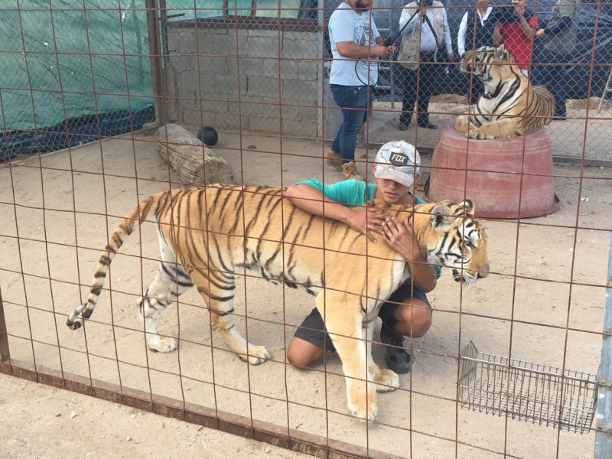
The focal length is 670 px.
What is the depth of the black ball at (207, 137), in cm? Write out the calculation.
Edge pixels: (196, 136), (218, 136)
Actual size ≈ 24.1 cm
Size in the image = 218 - 196 = 22 px
Depth = focal length × actual size / size in the image = 670 × 24.1 / 22 = 734.0 cm
